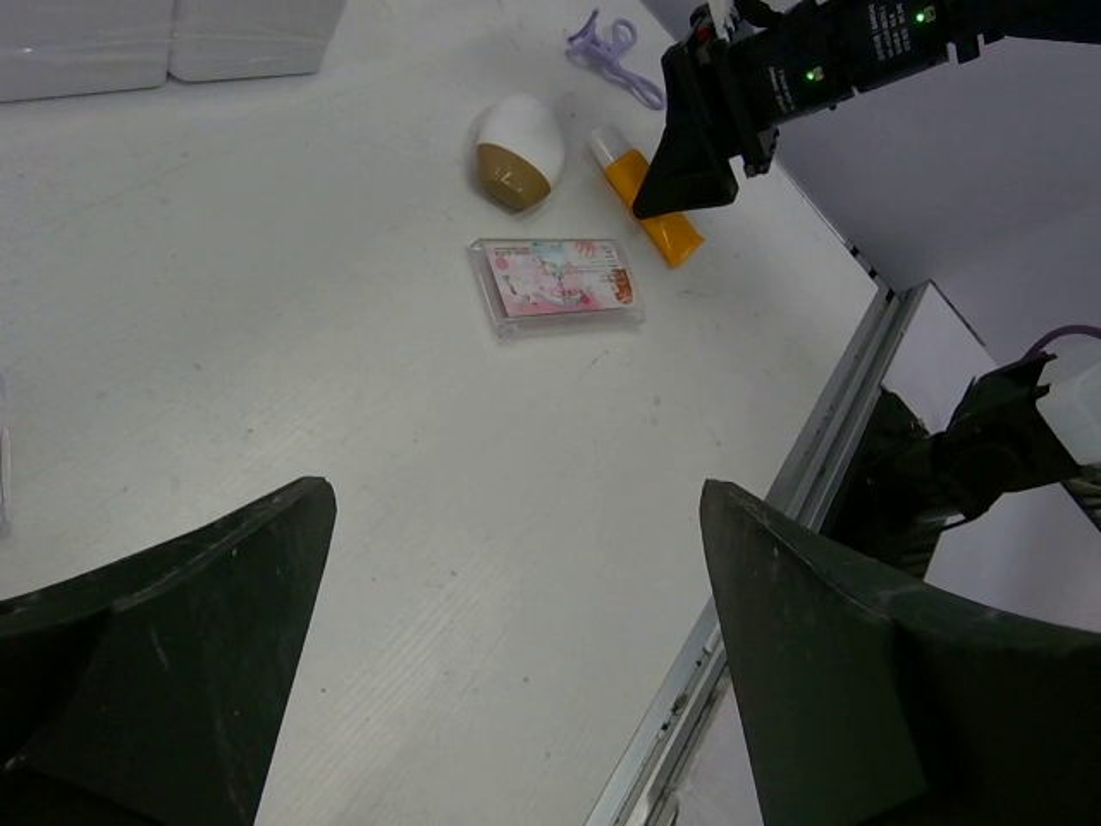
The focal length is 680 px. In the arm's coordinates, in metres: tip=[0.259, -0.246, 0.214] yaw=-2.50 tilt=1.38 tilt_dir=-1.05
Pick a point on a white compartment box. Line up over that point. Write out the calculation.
White compartment box: at (224, 38)
Spot straight below the gripper: (312, 625)
Offset right in the image ≈ -0.098 m
Offset up in the image ≈ 0.280 m
Image right, in the arm's axes = (cos(yaw), sin(yaw)) = (cos(-2.50), sin(-2.50)) = (-0.801, -0.598)
Image up, in the arm's axes = (-sin(yaw), cos(yaw)) = (0.598, -0.801)
Move = offset right * image right + offset up * image up = -0.098 * (-0.801, -0.598) + 0.280 * (0.598, -0.801) = (0.246, -0.166) m
New position = tip + move = (0.259, -0.246) + (0.246, -0.166) = (0.505, -0.412) m
Length of the move = sqrt(0.246^2 + (-0.166)^2) = 0.297 m
Already lined up (within 0.02 m)? 0.297 >= 0.02, so no
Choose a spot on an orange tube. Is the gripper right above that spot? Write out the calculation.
Orange tube: at (675, 236)
Spot straight below the gripper: (312, 625)
Offset right in the image ≈ 0.220 m
Offset up in the image ≈ 0.299 m
Image right, in the arm's axes = (cos(yaw), sin(yaw)) = (cos(-2.50), sin(-2.50)) = (-0.801, -0.598)
Image up, in the arm's axes = (-sin(yaw), cos(yaw)) = (0.598, -0.801)
Move = offset right * image right + offset up * image up = 0.220 * (-0.801, -0.598) + 0.299 * (0.598, -0.801) = (0.003, -0.371) m
New position = tip + move = (0.259, -0.246) + (0.003, -0.371) = (0.262, -0.617) m
Length of the move = sqrt(0.003^2 + (-0.371)^2) = 0.371 m
Lined up (within 0.02 m)? 0.371 >= 0.02, so no
